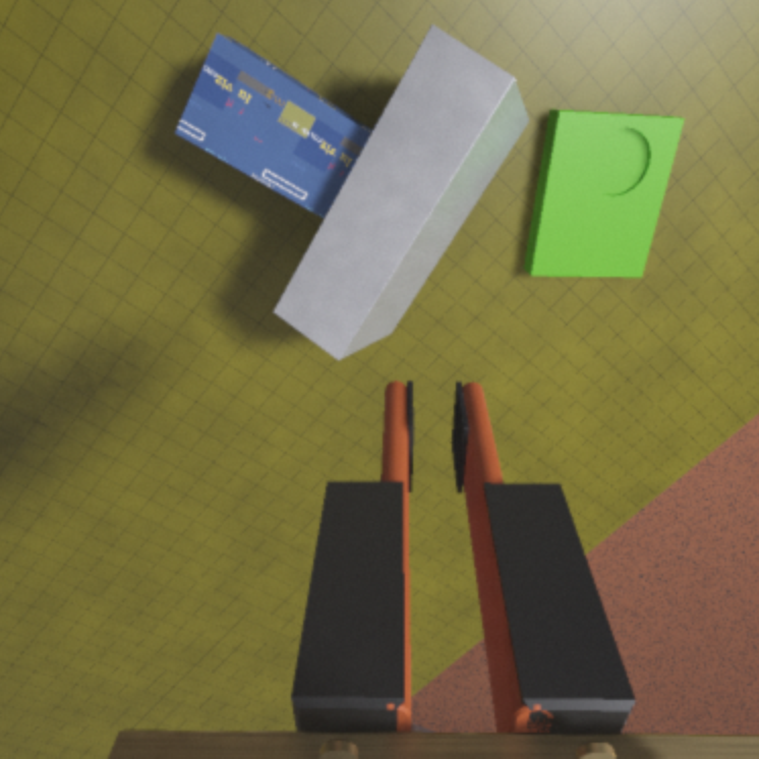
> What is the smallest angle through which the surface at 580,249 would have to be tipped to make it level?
0 degrees.
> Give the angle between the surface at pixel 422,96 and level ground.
29 degrees.
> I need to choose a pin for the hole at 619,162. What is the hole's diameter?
4.1cm.
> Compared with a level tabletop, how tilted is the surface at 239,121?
0 degrees.
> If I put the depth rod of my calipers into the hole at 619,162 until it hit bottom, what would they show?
0.4cm.
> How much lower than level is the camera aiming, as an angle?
60 degrees.
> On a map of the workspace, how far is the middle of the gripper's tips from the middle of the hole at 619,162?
16.5cm.
